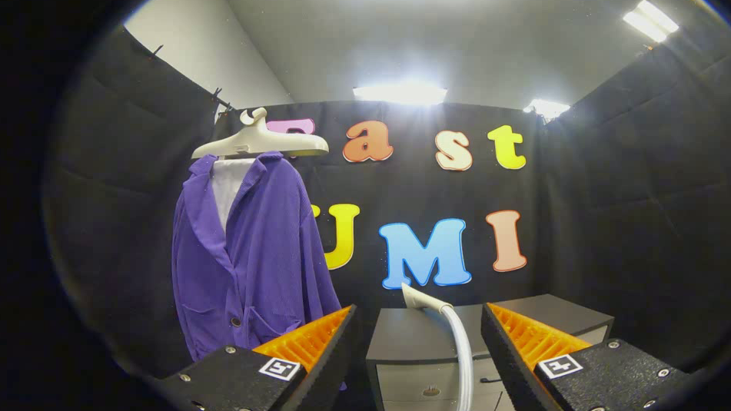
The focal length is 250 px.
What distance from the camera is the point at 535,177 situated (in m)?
0.960

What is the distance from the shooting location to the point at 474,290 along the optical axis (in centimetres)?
86.9

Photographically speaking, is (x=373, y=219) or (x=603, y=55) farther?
(x=603, y=55)

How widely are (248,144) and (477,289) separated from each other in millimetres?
951

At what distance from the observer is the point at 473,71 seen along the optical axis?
2314 millimetres

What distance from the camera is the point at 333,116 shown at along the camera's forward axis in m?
1.152

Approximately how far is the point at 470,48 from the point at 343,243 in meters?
2.474

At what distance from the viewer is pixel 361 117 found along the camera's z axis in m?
1.144

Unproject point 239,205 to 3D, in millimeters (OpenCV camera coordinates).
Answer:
(-254, 1, 460)

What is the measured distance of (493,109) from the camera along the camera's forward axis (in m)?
1.091

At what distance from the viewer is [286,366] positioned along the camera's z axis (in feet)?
0.240

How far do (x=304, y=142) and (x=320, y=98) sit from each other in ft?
11.169

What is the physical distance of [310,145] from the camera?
518 millimetres

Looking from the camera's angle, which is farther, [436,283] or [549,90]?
[549,90]

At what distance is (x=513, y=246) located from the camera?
893mm

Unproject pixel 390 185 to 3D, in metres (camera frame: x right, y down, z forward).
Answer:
(0.100, -0.094, 1.031)

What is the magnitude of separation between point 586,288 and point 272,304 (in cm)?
101.2

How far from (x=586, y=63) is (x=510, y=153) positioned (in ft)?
7.440

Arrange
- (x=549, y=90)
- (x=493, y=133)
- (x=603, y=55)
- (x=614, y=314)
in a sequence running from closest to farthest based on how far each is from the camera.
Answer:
(x=614, y=314) < (x=493, y=133) < (x=603, y=55) < (x=549, y=90)

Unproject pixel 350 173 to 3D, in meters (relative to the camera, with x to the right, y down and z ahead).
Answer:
(-0.068, -0.156, 1.063)

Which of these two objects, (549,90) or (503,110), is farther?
(549,90)

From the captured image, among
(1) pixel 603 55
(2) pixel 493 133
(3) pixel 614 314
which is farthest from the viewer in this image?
(1) pixel 603 55

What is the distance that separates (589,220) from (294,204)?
0.988 meters
